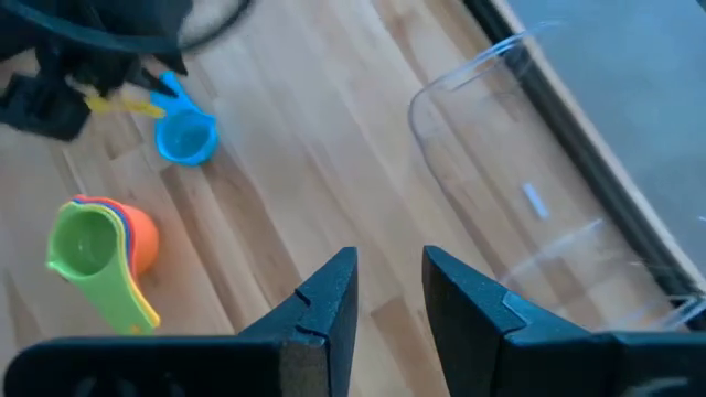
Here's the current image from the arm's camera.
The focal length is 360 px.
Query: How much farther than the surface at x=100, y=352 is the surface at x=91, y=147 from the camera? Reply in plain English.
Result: Taking the surface at x=100, y=352 as the reference, the surface at x=91, y=147 is farther away by 37.5cm.
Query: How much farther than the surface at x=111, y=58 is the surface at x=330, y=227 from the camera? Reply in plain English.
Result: Taking the surface at x=111, y=58 as the reference, the surface at x=330, y=227 is farther away by 15.0cm.
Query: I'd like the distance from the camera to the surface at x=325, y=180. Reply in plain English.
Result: The range from the camera to the surface at x=325, y=180 is 39.6cm.
